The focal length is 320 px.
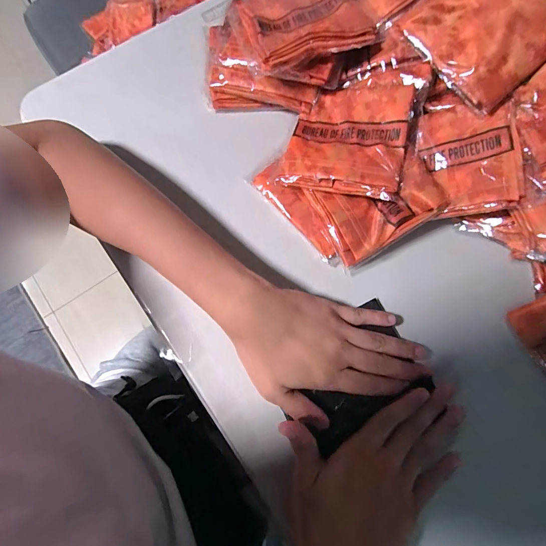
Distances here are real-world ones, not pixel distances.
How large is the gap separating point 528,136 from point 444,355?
0.23 metres

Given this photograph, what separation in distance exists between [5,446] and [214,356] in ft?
0.52

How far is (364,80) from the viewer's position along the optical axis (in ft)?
1.15

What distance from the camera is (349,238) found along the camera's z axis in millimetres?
331

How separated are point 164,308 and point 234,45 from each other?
29.4 centimetres

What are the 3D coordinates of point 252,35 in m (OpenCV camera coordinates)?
(-0.022, -0.253, 0.346)

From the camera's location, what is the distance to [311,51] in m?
0.33

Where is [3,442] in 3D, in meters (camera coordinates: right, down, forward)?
(-0.180, 0.113, 0.217)

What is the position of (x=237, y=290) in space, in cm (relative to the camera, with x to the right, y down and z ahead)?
(-2.9, 1.4, 27.0)

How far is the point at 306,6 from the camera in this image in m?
0.36

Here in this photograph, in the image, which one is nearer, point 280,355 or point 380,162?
point 280,355

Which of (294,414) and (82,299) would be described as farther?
(82,299)

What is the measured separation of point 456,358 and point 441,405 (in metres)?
0.06

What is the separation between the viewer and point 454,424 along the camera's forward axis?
0.939 ft

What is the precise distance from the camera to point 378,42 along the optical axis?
33.6cm

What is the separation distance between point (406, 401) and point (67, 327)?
43.74 inches

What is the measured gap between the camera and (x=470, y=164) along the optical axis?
1.074ft

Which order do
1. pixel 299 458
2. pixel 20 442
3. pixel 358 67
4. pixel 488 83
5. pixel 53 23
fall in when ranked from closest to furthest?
pixel 20 442, pixel 299 458, pixel 488 83, pixel 358 67, pixel 53 23

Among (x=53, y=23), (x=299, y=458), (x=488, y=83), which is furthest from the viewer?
(x=53, y=23)

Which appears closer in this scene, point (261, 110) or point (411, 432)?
point (411, 432)

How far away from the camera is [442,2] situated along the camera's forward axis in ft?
1.02

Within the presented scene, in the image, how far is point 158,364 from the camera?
463 mm

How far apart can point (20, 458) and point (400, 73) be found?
18.45 inches
